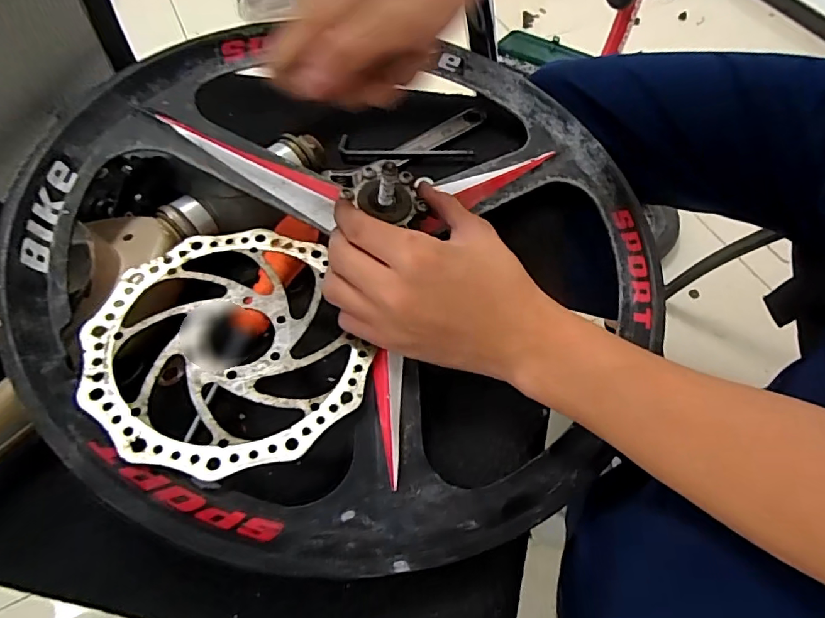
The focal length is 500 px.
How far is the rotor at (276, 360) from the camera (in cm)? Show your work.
Opposite edges: (82, 355), (373, 355)
Actual span ≈ 16.6 cm
Span in the image = 373 - 82 = 291 px
Depth = focal length × actual span / span in the image = 500 × 16.6 / 291 = 28.5 cm
